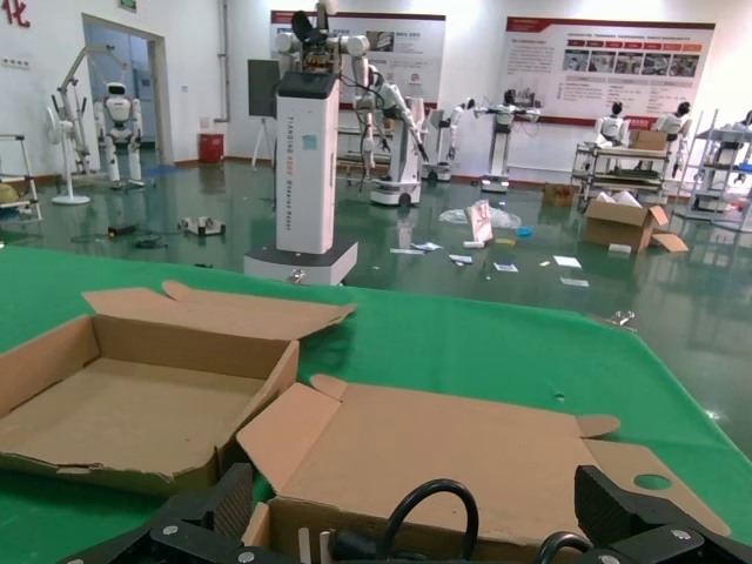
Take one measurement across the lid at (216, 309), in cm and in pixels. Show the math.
Actual size: about 30.5 cm
Opposite edges: (85, 293), (331, 324)
Size in the image = sqrt((331 - 85)^2 + (324 - 293)^2) = 248 px
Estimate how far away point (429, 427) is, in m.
0.426
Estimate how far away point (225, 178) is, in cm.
668.2
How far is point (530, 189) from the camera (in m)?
6.704
